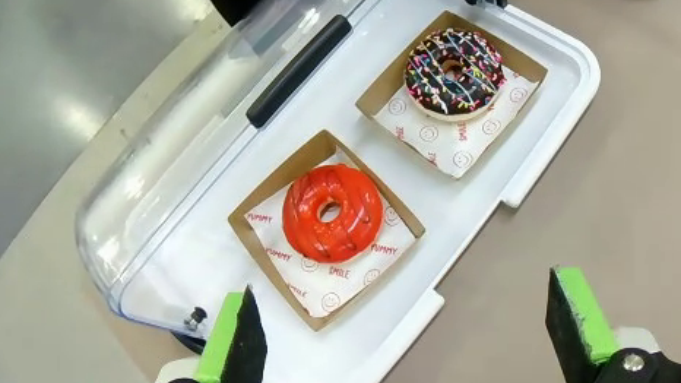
Q1. how wide the red-glazed donut at (341, 187) is in cm? A rough figure will do. Spell it out.
A1. Nine centimetres.

Q2. For a two-finger grasp, how wide is the sprinkled chocolate donut at (455, 76) in cm? A rough figure will do. Spell it out.
A2. Nine centimetres.

Q3. Could you estimate how far the brown paper box at (325, 143) is from the camera in cm? A rough figure will do. Spell it out.
A3. Fifty centimetres.

